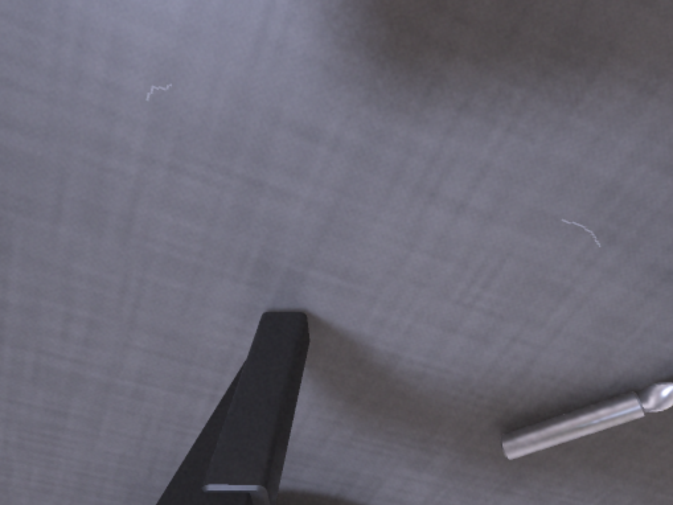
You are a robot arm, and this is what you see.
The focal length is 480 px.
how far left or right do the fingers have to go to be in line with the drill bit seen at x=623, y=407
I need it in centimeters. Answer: right 2.7
